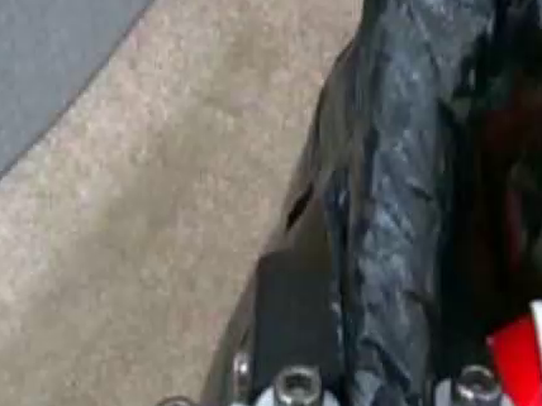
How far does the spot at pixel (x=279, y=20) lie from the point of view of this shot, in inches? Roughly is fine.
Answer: about 23 inches
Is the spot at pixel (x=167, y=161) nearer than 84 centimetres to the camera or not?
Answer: yes
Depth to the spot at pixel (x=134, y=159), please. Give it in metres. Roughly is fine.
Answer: about 0.51 metres
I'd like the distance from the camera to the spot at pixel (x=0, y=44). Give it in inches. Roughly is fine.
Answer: about 17 inches
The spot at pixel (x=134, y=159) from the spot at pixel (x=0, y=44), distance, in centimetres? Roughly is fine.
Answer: about 12 centimetres
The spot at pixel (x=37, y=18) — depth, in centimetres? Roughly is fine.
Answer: about 45 centimetres
